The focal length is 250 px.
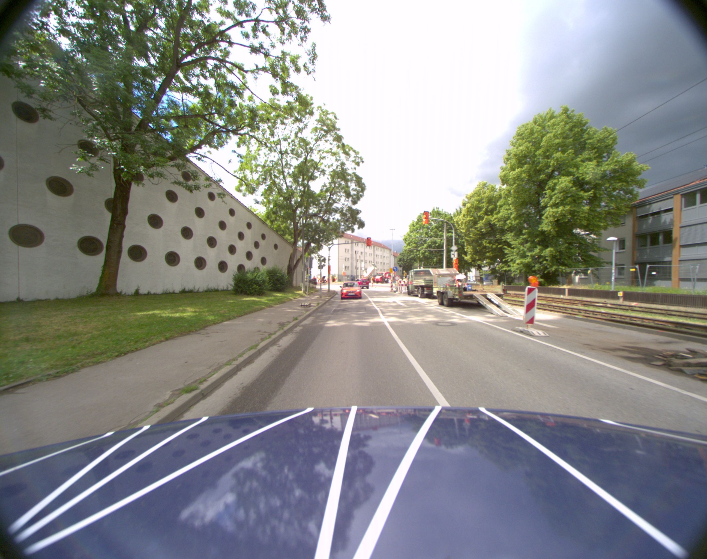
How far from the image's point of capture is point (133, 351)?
5.19m

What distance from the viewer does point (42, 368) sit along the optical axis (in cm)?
411

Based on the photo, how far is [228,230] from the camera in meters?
20.7

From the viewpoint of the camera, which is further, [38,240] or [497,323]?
[38,240]

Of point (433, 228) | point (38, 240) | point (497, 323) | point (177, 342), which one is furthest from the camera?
point (433, 228)

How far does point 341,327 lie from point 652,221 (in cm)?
2971

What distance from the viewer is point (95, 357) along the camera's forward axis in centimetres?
470

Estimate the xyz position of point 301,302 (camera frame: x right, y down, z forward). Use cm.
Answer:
(-356, 138, 1662)

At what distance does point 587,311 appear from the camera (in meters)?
11.2

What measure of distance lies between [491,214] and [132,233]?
36560 mm

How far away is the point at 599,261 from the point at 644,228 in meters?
4.43

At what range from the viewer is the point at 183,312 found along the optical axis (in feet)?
32.1

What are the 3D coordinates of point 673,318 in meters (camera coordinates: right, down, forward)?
(12.37, 1.38, 9.63)

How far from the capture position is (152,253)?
15231mm

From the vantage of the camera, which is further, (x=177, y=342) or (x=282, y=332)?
(x=282, y=332)

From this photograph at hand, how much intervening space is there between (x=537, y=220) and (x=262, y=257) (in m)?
28.0

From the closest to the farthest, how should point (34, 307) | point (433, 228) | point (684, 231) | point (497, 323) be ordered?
point (497, 323) < point (34, 307) < point (684, 231) < point (433, 228)

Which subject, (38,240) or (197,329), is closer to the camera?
(197,329)

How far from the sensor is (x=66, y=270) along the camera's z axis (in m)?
11.7

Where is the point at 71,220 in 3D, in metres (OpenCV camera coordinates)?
(-13.51, -2.94, 11.85)

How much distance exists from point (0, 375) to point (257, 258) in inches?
824

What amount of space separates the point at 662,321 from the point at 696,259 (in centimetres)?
1634

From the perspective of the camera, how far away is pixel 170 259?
16390mm
